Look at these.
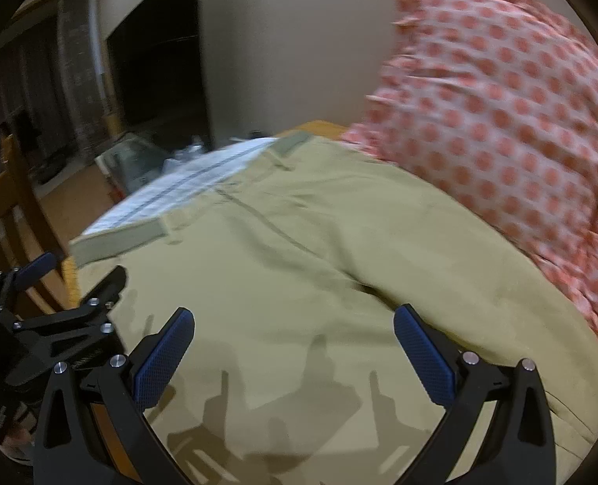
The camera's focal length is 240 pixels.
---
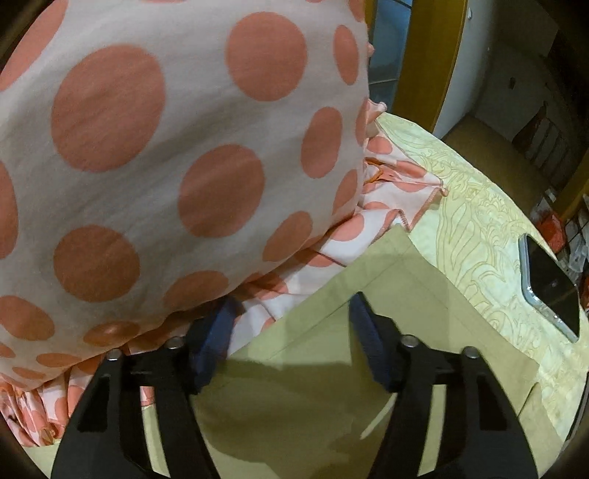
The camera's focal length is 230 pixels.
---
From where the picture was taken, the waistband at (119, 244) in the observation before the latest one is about 21.0 cm away.
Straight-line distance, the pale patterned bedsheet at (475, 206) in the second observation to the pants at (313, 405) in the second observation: 20.1 cm.
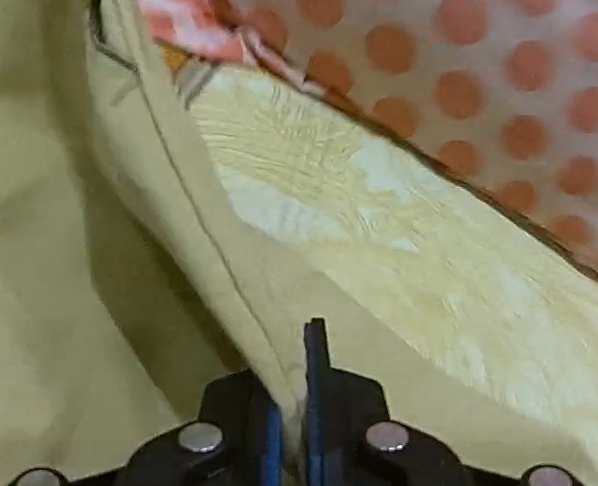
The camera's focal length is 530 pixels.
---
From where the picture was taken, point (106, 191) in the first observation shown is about 158.7 cm away.
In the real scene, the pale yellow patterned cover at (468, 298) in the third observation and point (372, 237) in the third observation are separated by 5.8 cm, point to point.
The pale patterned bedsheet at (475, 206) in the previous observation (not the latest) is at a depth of 15.6 cm.
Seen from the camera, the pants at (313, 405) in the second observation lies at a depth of 8.7 cm.
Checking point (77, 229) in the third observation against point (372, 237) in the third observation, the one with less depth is point (77, 229) in the third observation.
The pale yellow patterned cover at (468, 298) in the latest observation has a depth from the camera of 25.3 cm.
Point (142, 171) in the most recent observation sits 9.8 cm from the camera.
